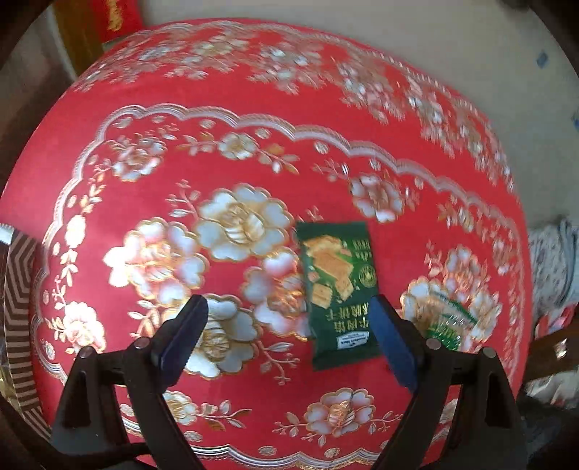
extra depth of pixel x=318, y=263 over pixel x=205, y=351 (cm): 2.6
camera depth of the red flowered tablecloth at x=253, y=174 (cm): 15.6
line length the dark green snack packet at x=338, y=293 to the red flowered tablecloth at x=253, y=174 (cm): 10.2
farther one between pixel x=212, y=124 and the dark green snack packet at x=338, y=293: pixel x=212, y=124
